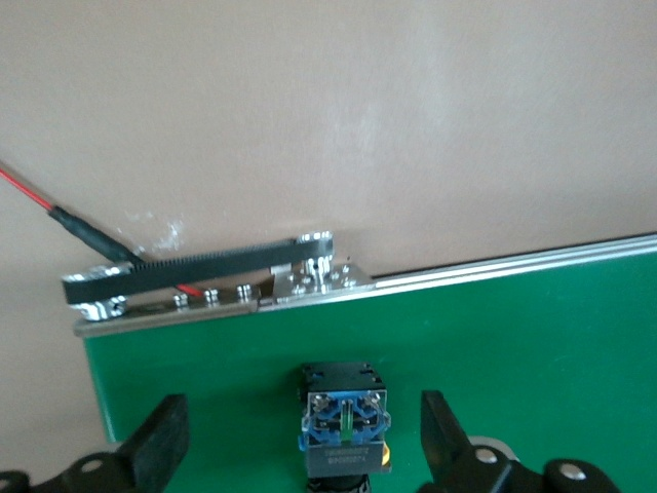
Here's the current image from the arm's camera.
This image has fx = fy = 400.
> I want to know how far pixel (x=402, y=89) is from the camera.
From the lens, pixel (x=402, y=89) is about 242 millimeters away.
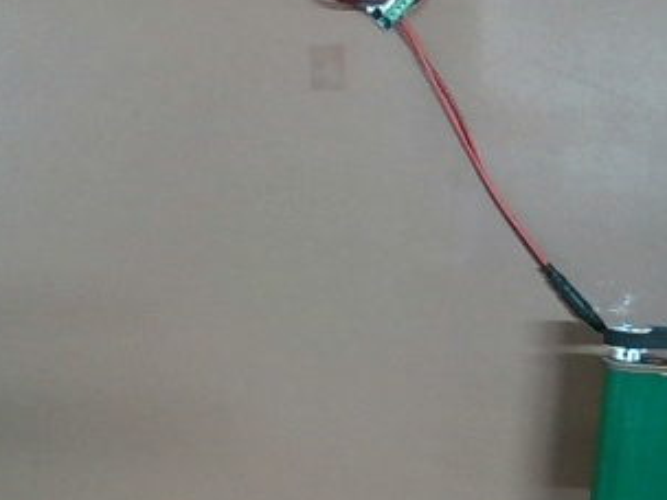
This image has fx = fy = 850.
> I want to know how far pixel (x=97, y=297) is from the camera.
From the lens, pixel (x=97, y=297) is about 573 millimeters away.
